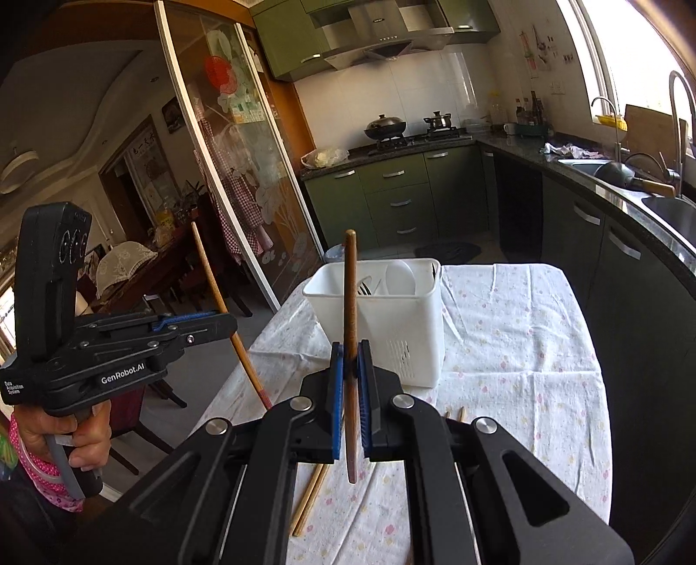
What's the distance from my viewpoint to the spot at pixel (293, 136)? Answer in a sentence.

The spot at pixel (293, 136) appears at a camera distance of 72.6 inches.

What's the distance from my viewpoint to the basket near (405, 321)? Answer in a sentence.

The basket near (405, 321) appears at a camera distance of 10.0 inches.

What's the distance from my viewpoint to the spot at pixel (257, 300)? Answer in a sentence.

The spot at pixel (257, 300) appears at a camera distance of 84.1 inches.

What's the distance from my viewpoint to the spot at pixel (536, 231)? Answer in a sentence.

The spot at pixel (536, 231) appears at a camera distance of 36.7 inches.

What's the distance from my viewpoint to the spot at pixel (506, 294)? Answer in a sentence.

The spot at pixel (506, 294) appears at a camera distance of 15.8 inches.

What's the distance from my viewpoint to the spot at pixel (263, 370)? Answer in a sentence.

The spot at pixel (263, 370) appears at a camera distance of 17.2 inches.

